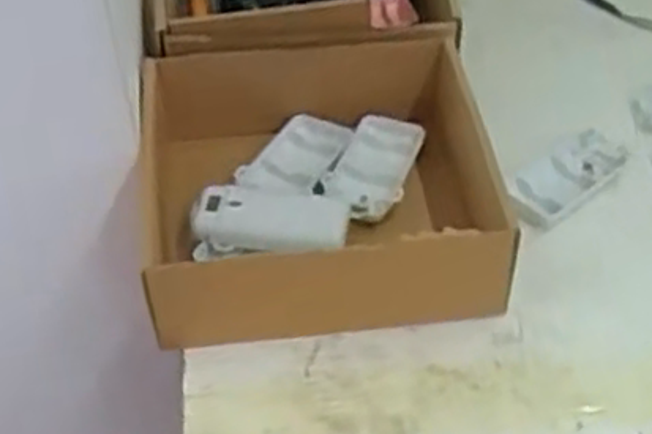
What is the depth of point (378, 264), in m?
0.588
